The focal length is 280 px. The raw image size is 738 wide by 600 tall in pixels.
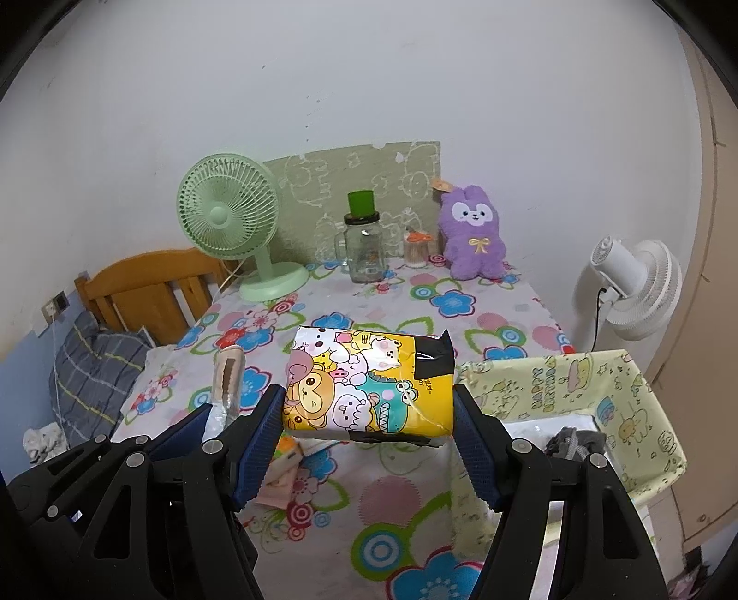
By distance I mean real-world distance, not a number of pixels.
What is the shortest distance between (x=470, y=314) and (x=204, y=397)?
0.441m

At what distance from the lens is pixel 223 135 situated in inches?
21.37

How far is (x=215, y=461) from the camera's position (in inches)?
2.59

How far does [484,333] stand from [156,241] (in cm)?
94.3

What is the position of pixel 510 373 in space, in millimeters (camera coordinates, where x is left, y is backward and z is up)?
(-127, -224, -50)

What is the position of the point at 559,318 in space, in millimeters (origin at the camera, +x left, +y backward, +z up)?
(-615, -758, -5)

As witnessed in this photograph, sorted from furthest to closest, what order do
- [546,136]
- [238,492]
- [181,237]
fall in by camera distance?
[181,237] → [546,136] → [238,492]

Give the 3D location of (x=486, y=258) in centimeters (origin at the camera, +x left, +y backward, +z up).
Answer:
(-24.1, -53.0, 11.8)

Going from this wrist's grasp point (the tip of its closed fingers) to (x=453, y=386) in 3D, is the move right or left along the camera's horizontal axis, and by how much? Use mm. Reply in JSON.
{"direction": "right", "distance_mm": 34}

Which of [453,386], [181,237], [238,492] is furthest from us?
[181,237]

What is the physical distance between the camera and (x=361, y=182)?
0.609 metres

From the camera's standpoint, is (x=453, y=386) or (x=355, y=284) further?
(x=355, y=284)

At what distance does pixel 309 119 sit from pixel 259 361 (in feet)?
1.750

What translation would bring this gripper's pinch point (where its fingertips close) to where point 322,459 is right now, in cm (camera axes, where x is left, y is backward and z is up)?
(4.7, -14.1, -11.4)

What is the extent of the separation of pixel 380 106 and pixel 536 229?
19.25 inches

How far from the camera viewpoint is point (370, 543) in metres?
0.190

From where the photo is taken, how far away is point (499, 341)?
39.0 centimetres

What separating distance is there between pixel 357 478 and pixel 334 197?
591 mm

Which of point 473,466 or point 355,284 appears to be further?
point 355,284

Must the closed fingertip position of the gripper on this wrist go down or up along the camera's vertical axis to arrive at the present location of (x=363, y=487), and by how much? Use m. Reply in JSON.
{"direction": "down", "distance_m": 0.129}

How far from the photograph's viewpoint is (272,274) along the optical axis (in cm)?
62.6

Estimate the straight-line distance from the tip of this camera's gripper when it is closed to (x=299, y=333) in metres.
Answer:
0.044

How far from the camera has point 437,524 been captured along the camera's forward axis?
19.7 cm

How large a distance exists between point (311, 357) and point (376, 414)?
0.039m

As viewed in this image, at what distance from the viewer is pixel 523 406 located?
240mm

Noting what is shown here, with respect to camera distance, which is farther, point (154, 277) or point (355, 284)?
point (154, 277)

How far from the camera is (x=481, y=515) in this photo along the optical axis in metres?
0.124
